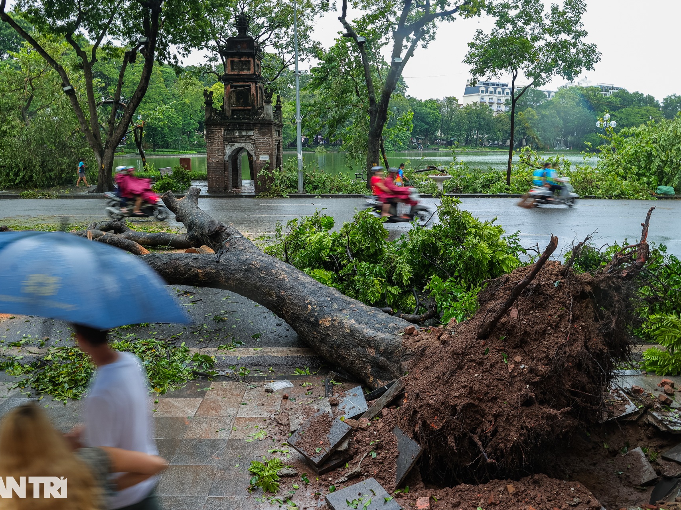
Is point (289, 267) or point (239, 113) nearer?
point (289, 267)

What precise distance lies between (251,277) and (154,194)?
440 inches

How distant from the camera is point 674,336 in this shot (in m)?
5.85

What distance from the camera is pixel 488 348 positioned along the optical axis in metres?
4.28

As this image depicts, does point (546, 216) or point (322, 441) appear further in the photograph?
point (546, 216)

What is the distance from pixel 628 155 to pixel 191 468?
26607 mm

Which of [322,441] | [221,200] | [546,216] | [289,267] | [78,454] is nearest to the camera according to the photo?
[78,454]

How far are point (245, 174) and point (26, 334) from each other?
5800 cm

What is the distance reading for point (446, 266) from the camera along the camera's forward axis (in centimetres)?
804

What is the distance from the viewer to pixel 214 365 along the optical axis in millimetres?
6429

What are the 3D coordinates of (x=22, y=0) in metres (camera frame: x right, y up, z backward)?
(-13.88, 11.13, -24.14)

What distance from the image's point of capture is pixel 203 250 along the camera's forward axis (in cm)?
1061

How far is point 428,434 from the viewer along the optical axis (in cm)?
407

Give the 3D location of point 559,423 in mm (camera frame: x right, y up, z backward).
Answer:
(1580, -1214, -3969)

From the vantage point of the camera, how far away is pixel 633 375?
19.3 feet

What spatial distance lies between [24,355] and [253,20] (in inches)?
1378

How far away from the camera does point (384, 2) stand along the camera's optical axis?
24.5m

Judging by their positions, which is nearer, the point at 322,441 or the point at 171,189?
the point at 322,441

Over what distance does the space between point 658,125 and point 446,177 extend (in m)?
10.1

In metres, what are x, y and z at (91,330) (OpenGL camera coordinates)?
(-1.07, -0.32, -2.37)

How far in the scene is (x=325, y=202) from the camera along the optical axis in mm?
23300

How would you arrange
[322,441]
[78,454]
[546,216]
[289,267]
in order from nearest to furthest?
[78,454] < [322,441] < [289,267] < [546,216]

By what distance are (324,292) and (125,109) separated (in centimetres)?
2376
